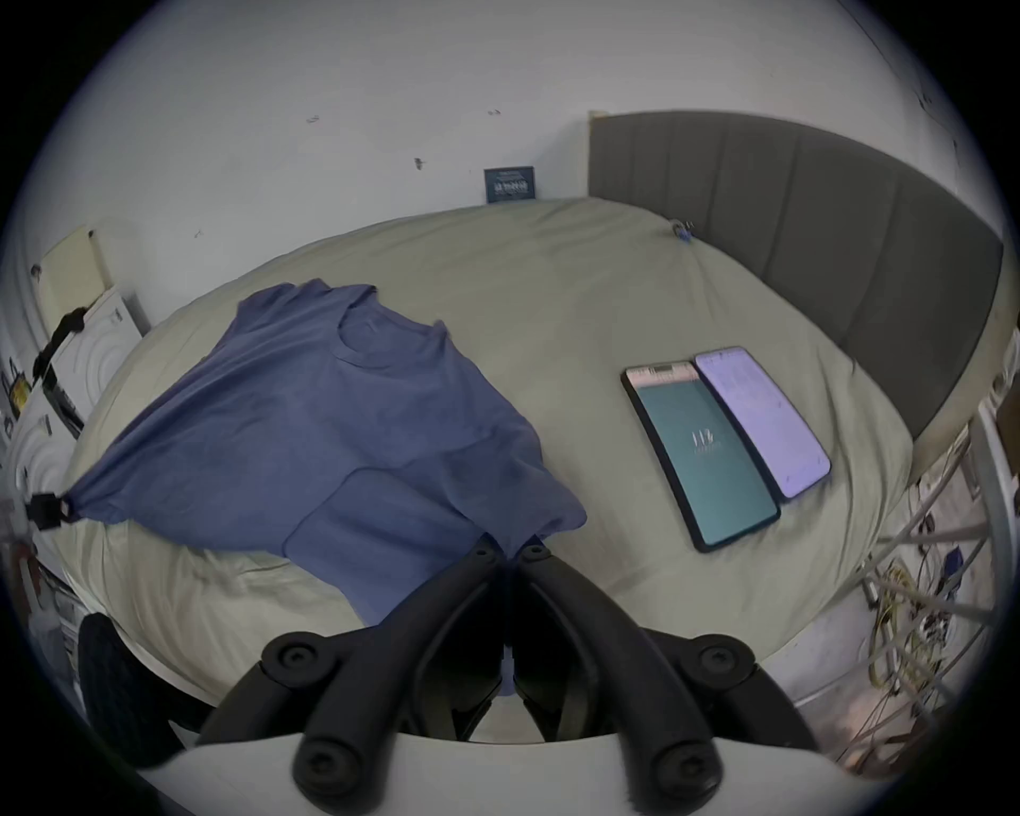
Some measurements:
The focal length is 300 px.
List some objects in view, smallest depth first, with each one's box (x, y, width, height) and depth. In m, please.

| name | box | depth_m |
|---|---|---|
| smartphone with teal screen | [621, 361, 158, 191] | 0.166 |
| small blue object | [484, 167, 52, 37] | 0.884 |

